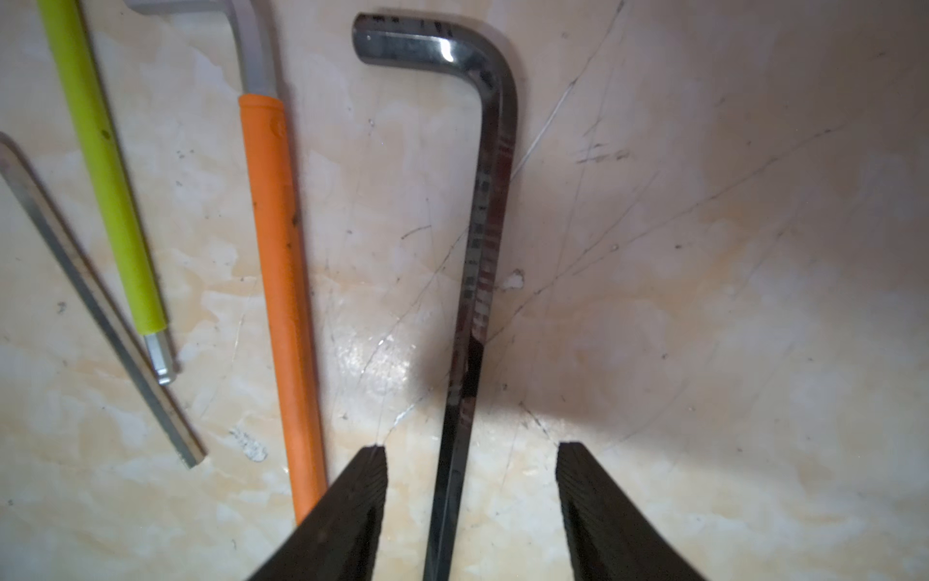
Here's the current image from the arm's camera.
**The black hex key seen at (497, 150) within 200 millimetres of the fingers' ends? Answer yes or no.**
yes

